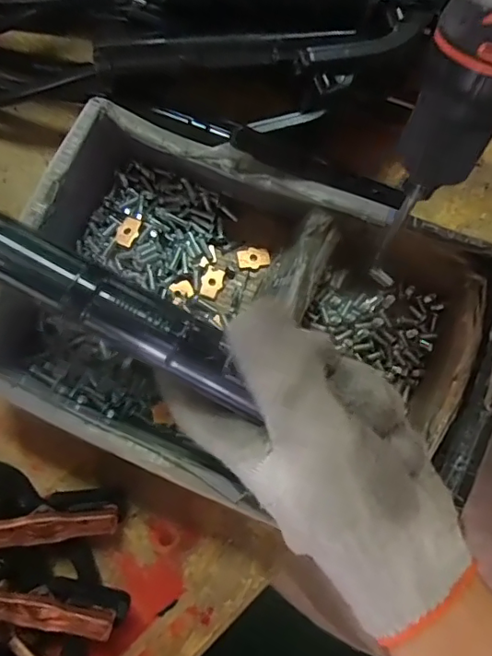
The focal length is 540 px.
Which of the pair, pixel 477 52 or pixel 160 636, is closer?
pixel 477 52

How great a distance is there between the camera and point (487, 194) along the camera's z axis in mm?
356

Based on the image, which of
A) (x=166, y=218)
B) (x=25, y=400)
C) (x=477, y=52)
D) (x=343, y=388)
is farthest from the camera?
(x=166, y=218)

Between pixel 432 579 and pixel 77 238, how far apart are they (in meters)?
0.260

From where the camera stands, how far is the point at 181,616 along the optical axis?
0.298 metres

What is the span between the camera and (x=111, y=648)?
29.5cm

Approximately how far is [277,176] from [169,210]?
78 mm

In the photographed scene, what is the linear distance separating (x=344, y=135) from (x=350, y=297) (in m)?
0.115

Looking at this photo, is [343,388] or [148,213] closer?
[343,388]

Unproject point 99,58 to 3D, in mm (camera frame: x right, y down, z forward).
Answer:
(-82, -151, 294)

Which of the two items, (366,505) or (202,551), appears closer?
(366,505)

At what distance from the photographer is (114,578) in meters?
0.301

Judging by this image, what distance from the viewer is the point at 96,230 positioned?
32.9cm

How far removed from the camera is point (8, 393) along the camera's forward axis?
25.6 centimetres

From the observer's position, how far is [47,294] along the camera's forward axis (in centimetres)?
23.5

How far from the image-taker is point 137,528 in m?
0.308

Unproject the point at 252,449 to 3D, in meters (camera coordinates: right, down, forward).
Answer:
(0.003, 0.051, 0.233)

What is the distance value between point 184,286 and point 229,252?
36 mm

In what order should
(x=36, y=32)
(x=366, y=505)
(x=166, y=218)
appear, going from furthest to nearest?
(x=36, y=32) → (x=166, y=218) → (x=366, y=505)

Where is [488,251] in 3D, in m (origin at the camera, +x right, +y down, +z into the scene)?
(0.127, -0.040, 0.283)

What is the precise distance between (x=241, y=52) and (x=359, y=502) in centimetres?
24.4

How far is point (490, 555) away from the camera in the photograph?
1.099 feet
